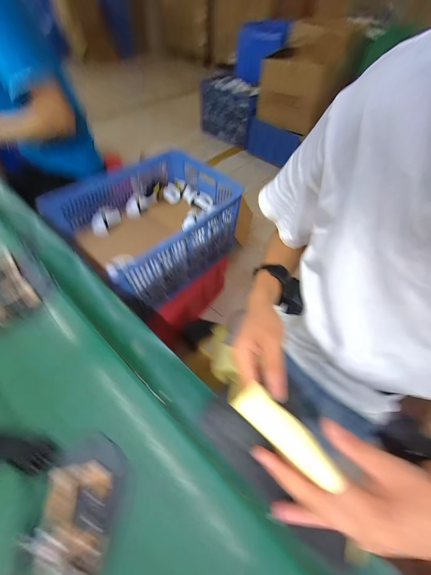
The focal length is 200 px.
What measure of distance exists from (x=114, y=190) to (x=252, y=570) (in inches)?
43.67

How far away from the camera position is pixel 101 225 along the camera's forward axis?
76.9 cm

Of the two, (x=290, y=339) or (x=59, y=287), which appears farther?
(x=290, y=339)

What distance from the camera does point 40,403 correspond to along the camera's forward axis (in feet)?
1.118

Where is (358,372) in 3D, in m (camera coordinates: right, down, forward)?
(0.218, 0.130, 0.305)

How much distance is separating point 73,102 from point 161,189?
360mm

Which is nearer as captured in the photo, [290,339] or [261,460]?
[261,460]

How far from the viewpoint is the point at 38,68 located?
1.638ft

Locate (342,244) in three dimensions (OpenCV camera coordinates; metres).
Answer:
(0.910, -0.307, 1.447)

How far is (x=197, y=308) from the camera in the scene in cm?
103.2

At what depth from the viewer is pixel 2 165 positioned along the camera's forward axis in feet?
2.138

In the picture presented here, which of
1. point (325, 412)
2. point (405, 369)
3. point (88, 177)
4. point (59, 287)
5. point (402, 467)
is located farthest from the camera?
point (88, 177)

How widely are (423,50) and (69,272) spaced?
155.3cm

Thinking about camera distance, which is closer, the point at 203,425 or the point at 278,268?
the point at 203,425

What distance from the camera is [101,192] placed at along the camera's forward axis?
72.5cm

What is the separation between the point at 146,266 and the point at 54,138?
1.613ft

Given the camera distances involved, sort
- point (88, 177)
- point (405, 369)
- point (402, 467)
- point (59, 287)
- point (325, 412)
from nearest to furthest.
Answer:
point (402, 467) < point (405, 369) < point (59, 287) < point (325, 412) < point (88, 177)

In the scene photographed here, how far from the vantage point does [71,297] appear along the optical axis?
303mm

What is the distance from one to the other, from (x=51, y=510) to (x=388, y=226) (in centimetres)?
188.6

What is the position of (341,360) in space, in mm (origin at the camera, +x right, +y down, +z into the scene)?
(192, 112, 305)

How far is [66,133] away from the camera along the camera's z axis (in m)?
0.606

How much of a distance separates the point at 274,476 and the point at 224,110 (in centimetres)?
239.5

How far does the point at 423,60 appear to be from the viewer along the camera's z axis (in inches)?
34.61
